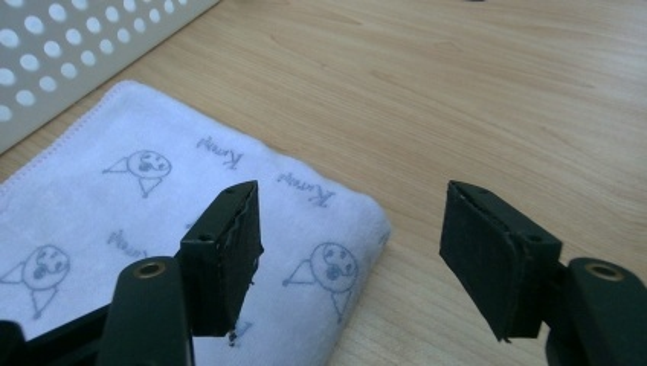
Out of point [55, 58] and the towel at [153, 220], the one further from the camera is point [55, 58].
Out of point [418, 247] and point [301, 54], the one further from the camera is point [301, 54].
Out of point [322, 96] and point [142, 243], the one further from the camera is point [322, 96].
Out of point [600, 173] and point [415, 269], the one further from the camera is point [600, 173].
